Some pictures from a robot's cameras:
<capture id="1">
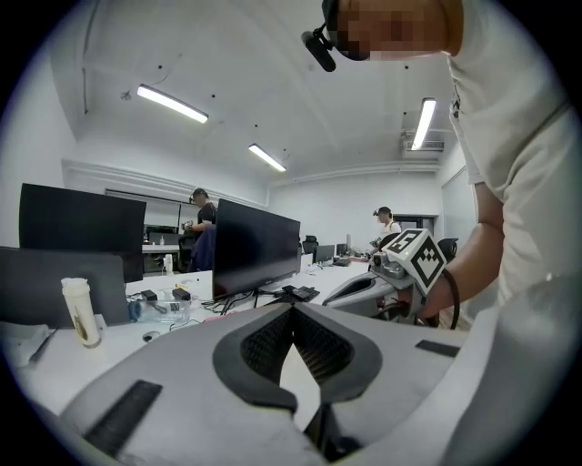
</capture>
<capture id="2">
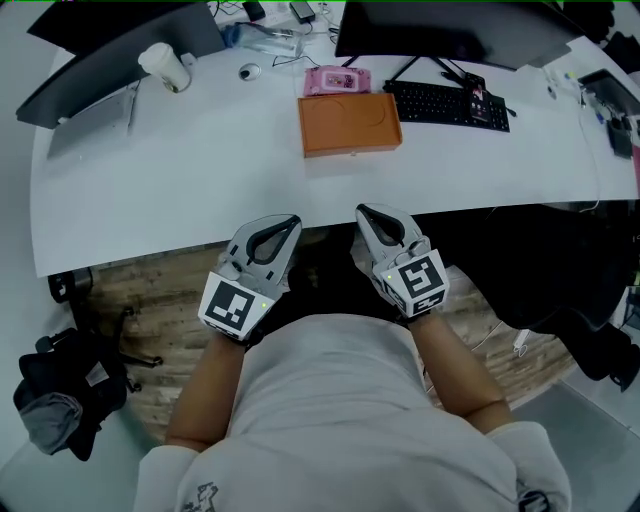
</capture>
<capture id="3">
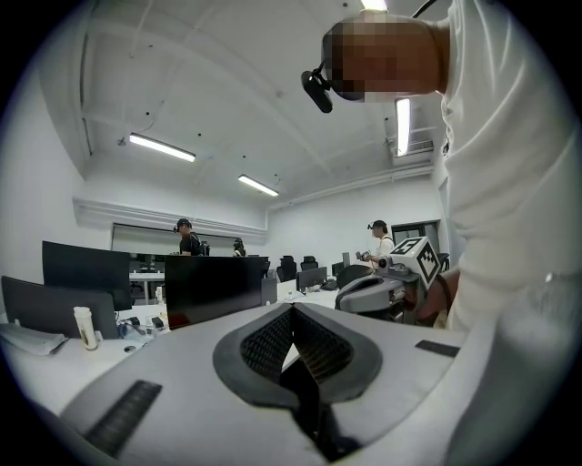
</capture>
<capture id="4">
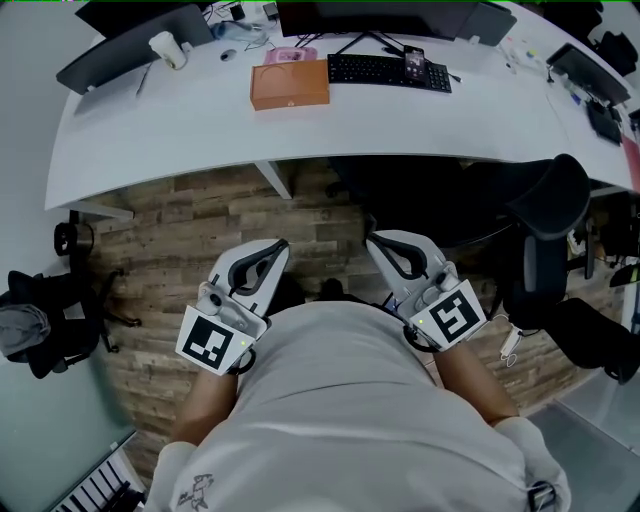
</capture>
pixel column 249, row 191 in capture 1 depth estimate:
4.14 metres.
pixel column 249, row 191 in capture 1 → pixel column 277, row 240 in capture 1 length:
3.88 metres.
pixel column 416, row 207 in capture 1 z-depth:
2.66 metres.
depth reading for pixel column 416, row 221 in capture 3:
2.51 metres.
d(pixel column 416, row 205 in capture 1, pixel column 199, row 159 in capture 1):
5.46 metres.
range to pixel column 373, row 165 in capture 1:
2.90 metres.
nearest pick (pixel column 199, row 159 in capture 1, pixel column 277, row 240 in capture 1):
Pixel column 277, row 240 in capture 1.
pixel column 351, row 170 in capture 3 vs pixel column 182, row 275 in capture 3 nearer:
Pixel column 182, row 275 in capture 3.
